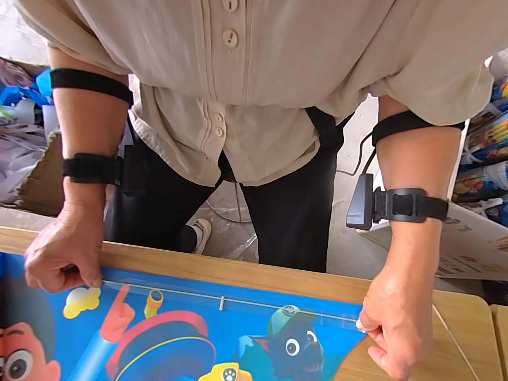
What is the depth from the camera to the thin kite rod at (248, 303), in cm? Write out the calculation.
Edge pixels: (103, 282), (353, 319)
Actual size across the line of sight ~ 34.6 cm
Size in pixels = sqrt((353 - 103)**2 + (319 - 282)**2) = 253 px
Focal length ~ 220 px
Depth = focal length * actual size / size in pixels = 220 * 34.6 / 253 = 30.1 cm
